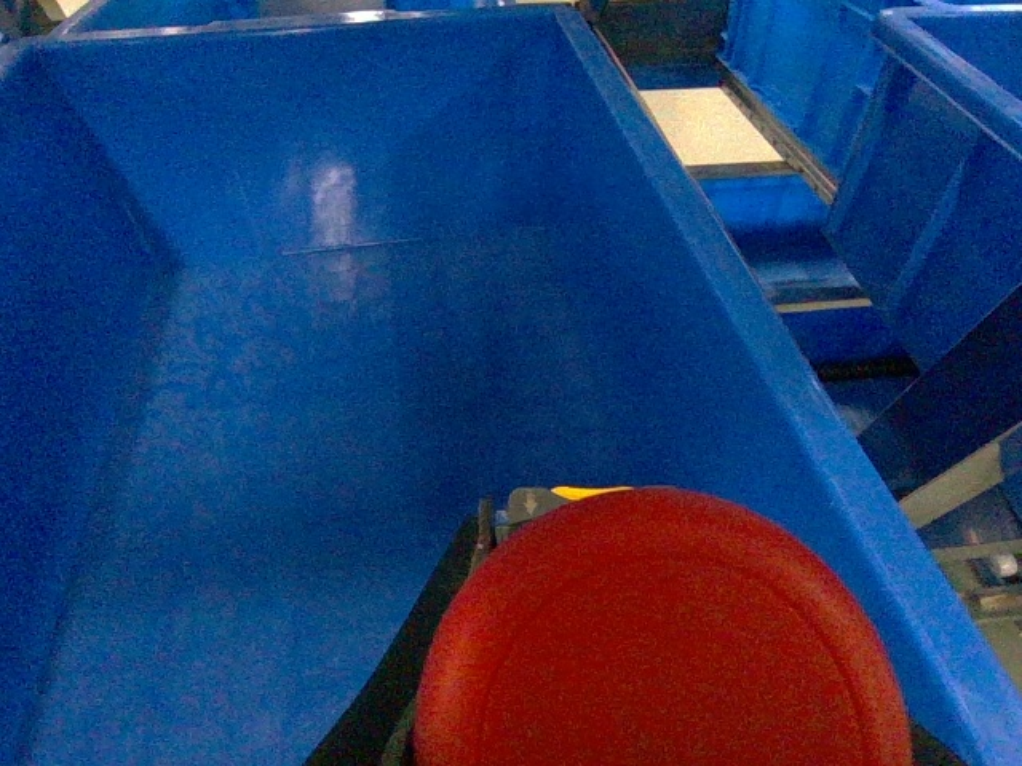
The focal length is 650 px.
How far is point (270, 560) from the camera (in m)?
0.35
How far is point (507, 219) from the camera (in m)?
0.53
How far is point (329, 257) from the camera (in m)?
0.52
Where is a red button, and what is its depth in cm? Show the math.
Position in the image: (663, 640)
Opposite edges: (439, 627), (872, 627)
Size in pixels = 872 - 439 = 433 px
Actual size ≈ 4.2 cm
Depth = focal length · actual size / size in pixels = 650 · 4.2 / 433 = 6.3 cm
